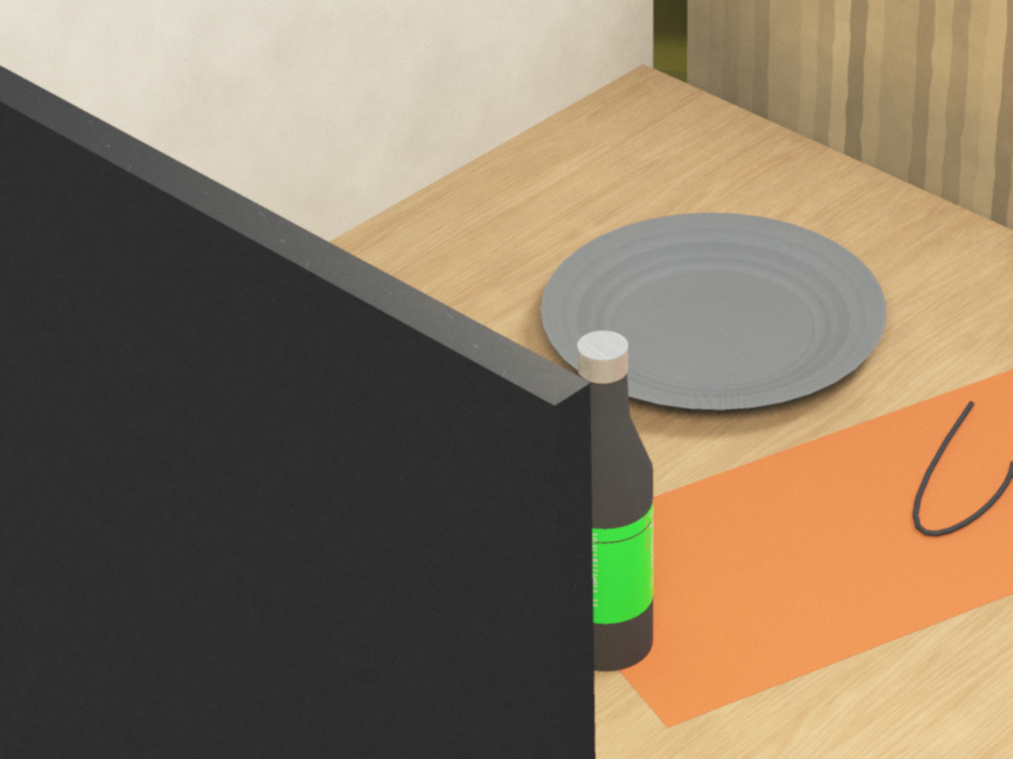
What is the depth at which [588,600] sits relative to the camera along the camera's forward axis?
1.24m

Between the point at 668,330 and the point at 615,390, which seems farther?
the point at 668,330

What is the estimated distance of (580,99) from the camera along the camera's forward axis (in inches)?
97.90

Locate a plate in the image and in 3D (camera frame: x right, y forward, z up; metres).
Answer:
(719, 308), at (0.156, 2.234, 0.052)

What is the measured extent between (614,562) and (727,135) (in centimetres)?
65.4

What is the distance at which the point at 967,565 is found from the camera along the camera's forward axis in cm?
199.5

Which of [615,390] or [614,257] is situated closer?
[615,390]

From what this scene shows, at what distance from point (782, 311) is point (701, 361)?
8.6cm

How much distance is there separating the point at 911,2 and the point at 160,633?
1116 mm

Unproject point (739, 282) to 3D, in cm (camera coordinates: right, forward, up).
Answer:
(17.3, 226.1, 7.2)

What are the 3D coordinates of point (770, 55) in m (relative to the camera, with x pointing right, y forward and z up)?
(0.219, 2.533, 0.269)

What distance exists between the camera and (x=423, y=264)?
2299 mm

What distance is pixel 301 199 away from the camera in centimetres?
228.5

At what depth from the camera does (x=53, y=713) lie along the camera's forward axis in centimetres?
160.6

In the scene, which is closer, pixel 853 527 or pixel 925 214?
pixel 853 527

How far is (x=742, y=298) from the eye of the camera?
2244mm

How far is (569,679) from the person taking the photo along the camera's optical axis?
1.25 m

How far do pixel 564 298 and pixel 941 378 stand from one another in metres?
0.28
